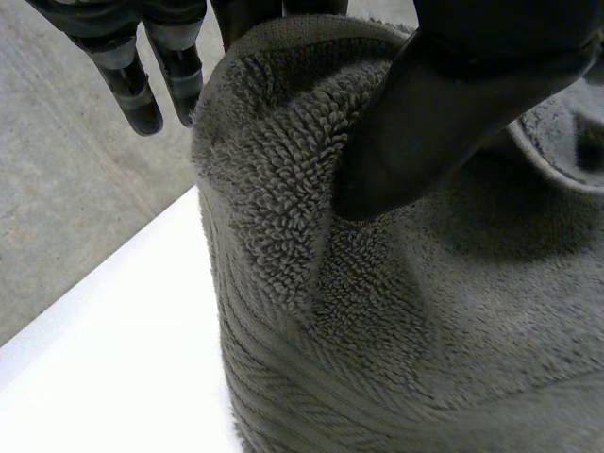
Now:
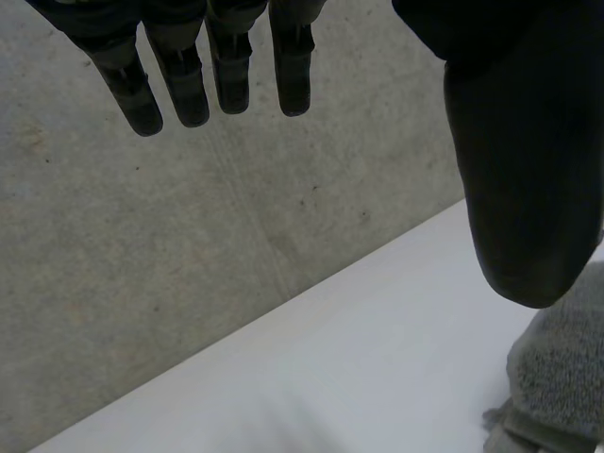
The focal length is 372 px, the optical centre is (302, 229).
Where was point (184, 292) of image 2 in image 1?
[30, 233]
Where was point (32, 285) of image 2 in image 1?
out of view
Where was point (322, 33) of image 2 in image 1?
out of view
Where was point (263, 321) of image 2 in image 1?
[131, 243]
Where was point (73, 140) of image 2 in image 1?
out of view
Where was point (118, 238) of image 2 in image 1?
out of view
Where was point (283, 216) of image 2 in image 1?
[125, 133]
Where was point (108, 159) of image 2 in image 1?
out of view
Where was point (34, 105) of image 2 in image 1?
out of view
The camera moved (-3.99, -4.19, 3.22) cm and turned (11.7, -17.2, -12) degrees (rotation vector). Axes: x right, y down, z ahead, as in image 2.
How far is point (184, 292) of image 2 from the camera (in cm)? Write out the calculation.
In image 1: (30, 233)
Lens distortion: small
With the camera's turn undone = (30, 233) rotated by (-11.7, 17.2, 12) degrees = (169, 265)
Shift in y = 265 - 292 = -27 px
Pixels from centre = 265 - 229 = 36 px
Depth = (focal length * move down - pixels from centre * move ahead) / shift = (372 * (-4.19) - 36 * 3.22) / (-27) = (-1558.68 - 115.92) / (-27) = -1674.6 / (-27) = 62.0 cm
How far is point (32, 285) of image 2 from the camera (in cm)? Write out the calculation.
In image 1: out of view, so can't triangulate
Estimated depth: about 54.2 cm
